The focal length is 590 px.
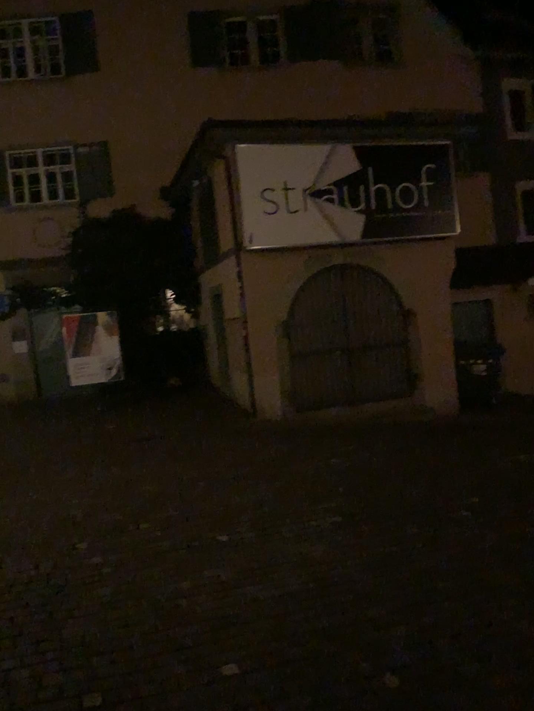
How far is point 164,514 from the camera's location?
4.94 meters

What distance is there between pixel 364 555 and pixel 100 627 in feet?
5.80

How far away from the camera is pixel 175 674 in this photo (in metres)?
2.67

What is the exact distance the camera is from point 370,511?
4.89 meters

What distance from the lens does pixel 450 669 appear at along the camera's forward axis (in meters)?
2.65

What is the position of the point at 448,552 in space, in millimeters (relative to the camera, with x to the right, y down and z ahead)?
(1232, 1389, 3996)

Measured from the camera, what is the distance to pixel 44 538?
4.42m

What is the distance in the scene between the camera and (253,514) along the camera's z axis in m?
4.89

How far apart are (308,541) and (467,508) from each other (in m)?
1.51

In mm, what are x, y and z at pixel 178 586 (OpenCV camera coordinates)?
(-533, 1449, 3586)

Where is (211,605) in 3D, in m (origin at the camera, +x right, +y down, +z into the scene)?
(-0.31, 1.45, 3.32)

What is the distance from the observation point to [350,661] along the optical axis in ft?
8.98

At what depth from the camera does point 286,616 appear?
125 inches

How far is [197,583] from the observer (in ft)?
11.9
